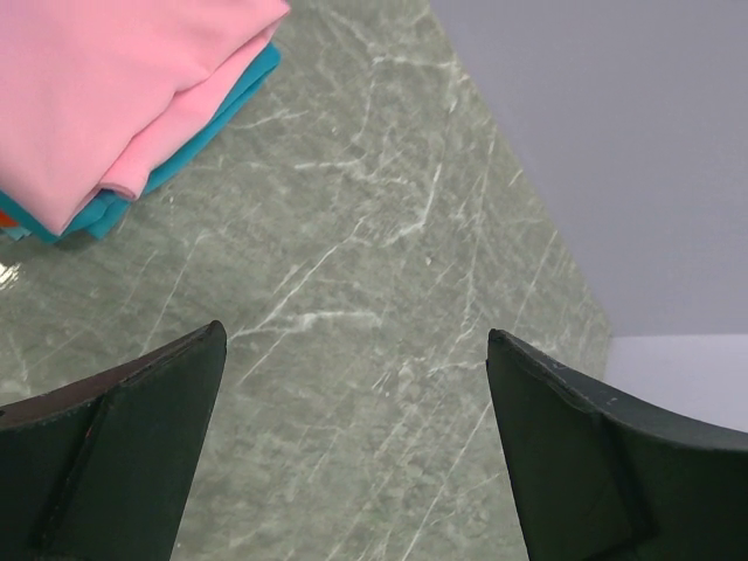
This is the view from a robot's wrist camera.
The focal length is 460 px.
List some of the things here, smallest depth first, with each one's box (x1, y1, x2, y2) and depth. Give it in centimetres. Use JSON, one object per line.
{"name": "pink folded cloth", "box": [0, 0, 289, 235], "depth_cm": 21.4}
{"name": "teal folded cloth", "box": [0, 43, 280, 243], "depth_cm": 23.9}

